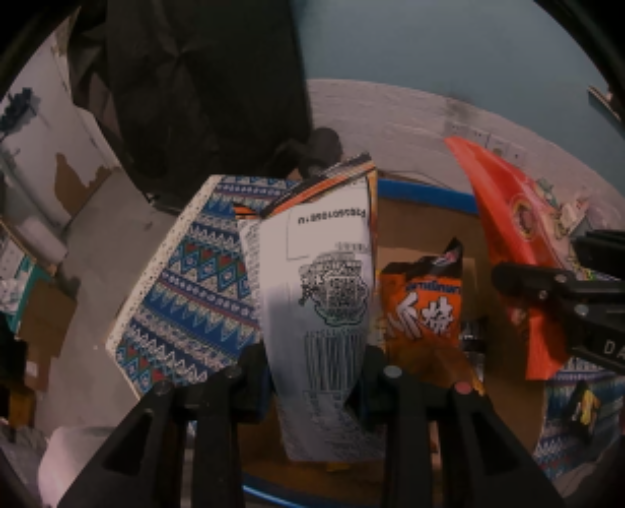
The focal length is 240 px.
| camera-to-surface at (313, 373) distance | 8 centimeters |
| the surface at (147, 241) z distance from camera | 96 centimeters |
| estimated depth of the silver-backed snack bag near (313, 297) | 8 centimeters |
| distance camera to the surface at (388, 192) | 26 centimeters |
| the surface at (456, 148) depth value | 10 centimeters |
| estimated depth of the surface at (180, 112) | 40 centimeters |
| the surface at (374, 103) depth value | 69 centimeters |
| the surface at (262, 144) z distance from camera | 64 centimeters |
